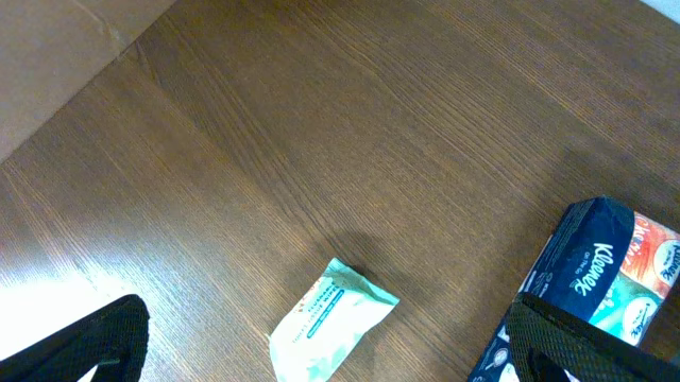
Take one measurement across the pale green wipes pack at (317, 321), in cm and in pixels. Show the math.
Physical span ~ 6.1 cm
Opposite edges: (297, 305), (351, 350)
Span in pixels = sqrt((351 - 297)**2 + (350 - 305)**2) = 70 px
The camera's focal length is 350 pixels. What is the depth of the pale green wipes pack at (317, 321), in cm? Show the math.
Depth = focal length * physical span / span in pixels = 350 * 6.1 / 70 = 30.5 cm
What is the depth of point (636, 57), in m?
0.350
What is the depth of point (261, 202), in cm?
36.3
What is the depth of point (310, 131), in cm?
37.4
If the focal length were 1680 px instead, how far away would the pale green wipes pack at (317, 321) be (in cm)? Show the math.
Depth = focal length * physical span / span in pixels = 1680 * 6.1 / 70 = 146.4 cm
